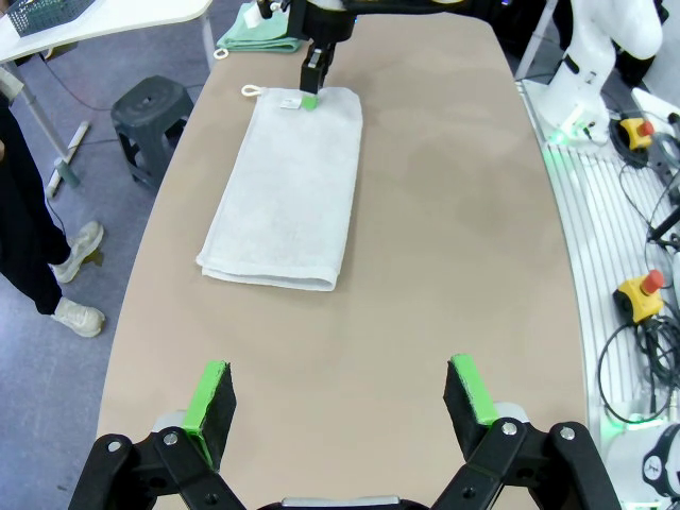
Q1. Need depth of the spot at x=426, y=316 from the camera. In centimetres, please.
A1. 44.6 centimetres

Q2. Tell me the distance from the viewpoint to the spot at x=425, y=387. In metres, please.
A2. 0.408 metres

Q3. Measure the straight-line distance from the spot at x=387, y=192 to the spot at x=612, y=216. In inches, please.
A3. 22.7 inches

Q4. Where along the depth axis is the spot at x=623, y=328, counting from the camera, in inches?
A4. 23.1 inches

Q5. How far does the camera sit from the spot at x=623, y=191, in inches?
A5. 29.3 inches

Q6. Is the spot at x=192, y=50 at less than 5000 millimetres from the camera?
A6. yes

